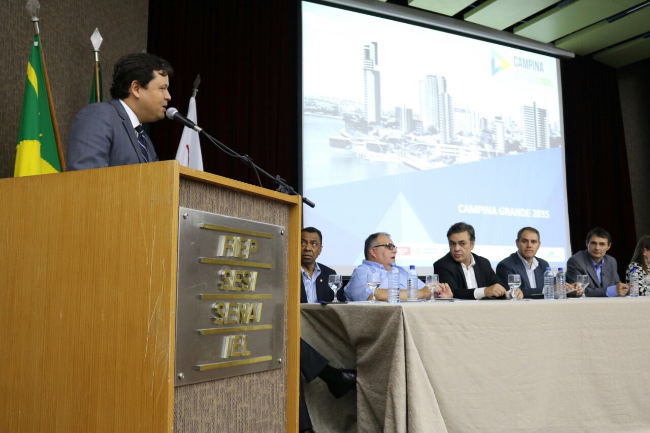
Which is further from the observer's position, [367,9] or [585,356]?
[367,9]

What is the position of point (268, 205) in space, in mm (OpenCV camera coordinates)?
(-125, -24, 1284)

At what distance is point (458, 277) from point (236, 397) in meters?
2.48

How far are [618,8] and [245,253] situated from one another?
16.7 feet

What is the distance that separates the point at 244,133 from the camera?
171 inches

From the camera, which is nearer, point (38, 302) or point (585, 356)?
point (38, 302)

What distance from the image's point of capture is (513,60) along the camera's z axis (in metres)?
5.55

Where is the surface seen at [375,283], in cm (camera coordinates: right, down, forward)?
(21, 28, 237)

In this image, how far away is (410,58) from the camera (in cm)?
498

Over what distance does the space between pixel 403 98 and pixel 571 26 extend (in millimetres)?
1816

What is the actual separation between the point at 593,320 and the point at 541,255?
3.50 metres

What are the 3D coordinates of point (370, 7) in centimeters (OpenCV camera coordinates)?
(38, -173, 477)

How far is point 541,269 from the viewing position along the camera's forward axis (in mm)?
4051

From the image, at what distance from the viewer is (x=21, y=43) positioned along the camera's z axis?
2.63 meters

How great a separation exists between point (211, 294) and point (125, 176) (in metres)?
0.26

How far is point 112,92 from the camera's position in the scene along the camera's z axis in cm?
158

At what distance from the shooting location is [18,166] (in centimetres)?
226

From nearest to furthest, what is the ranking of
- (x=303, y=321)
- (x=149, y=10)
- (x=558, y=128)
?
(x=303, y=321) < (x=149, y=10) < (x=558, y=128)

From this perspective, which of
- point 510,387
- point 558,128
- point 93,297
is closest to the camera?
point 93,297

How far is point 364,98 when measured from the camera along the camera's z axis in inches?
187

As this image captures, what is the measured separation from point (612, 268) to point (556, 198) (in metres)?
1.68

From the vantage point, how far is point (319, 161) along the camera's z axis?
450cm

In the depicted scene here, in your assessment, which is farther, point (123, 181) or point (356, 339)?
point (356, 339)
